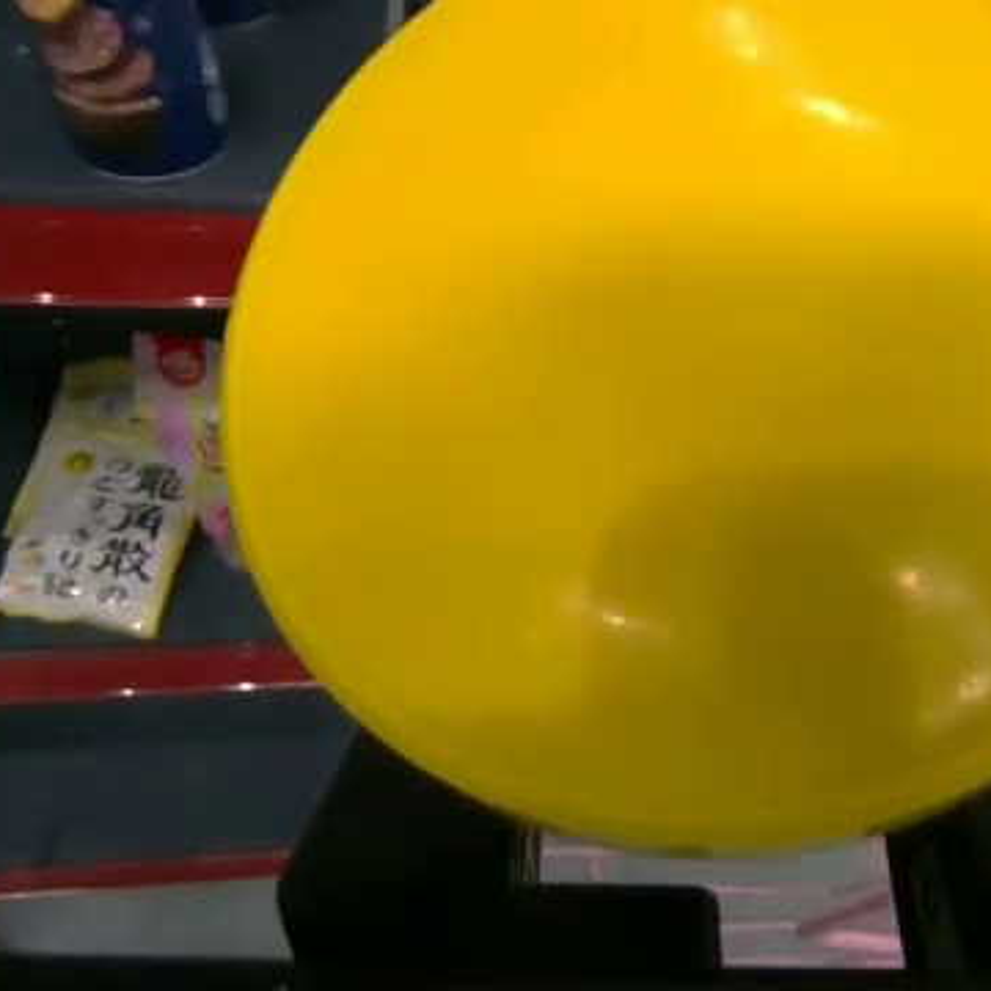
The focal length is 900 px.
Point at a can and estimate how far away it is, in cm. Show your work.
Pixel: (125, 53)
Edges: (55, 102), (209, 50)
Size in the image = √((209 - 55)² + (102 - 50)²) = 163 px
True size ≈ 6.3 cm
Depth = focal length · true size / size in the image = 900 · 6.3 / 163 = 34.8 cm
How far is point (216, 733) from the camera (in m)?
1.046
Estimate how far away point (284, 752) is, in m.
1.047
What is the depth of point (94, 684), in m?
0.701
